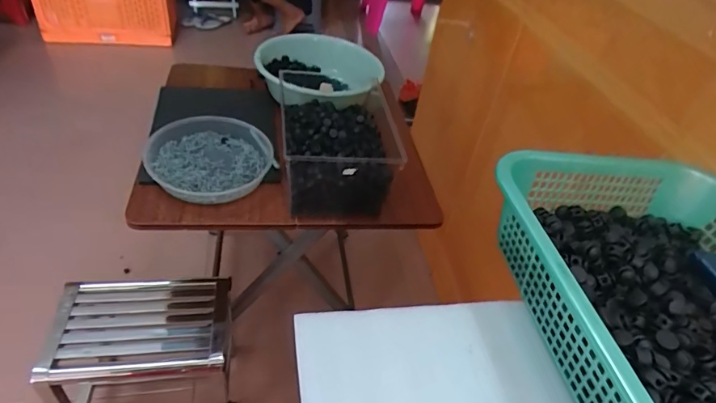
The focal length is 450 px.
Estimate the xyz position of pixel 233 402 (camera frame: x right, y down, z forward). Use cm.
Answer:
(-30.1, 48.8, 110.3)

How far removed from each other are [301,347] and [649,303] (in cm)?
31.4

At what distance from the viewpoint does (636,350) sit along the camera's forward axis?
14.09 inches

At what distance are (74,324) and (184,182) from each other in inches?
13.60

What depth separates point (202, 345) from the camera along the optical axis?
876mm

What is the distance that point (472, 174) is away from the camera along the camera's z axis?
51.52 inches

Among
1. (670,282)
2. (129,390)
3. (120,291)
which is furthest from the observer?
(129,390)

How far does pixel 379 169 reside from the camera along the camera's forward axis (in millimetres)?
793

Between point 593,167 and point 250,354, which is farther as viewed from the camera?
point 250,354

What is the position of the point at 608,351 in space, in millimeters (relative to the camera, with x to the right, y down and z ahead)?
(180, 108, 328)

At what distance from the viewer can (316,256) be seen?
1.605 meters

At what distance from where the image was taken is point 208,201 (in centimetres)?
80.9

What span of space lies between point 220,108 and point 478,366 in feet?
3.338

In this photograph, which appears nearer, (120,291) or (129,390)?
(120,291)

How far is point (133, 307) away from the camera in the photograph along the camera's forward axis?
35.81 inches

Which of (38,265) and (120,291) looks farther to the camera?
(38,265)

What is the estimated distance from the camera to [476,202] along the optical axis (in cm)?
137.3

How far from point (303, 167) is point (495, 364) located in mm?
499

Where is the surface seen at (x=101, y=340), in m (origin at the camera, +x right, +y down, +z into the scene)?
(-0.484, 0.261, 0.856)

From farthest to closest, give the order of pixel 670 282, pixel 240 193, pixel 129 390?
pixel 129 390
pixel 240 193
pixel 670 282

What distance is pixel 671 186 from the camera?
1.762 feet

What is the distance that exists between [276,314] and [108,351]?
48.4cm

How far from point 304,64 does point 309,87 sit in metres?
0.188
